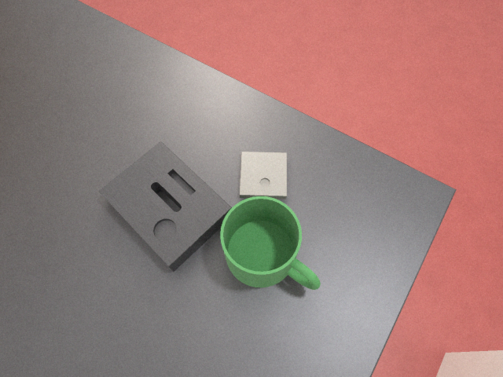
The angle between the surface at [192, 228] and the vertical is 90 degrees.
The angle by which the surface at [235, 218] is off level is 90 degrees.
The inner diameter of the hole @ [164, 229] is 1 inch.
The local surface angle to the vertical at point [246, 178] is 90 degrees.
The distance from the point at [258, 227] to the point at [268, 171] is 3 inches.
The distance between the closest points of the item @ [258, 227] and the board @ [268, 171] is 1 inch.
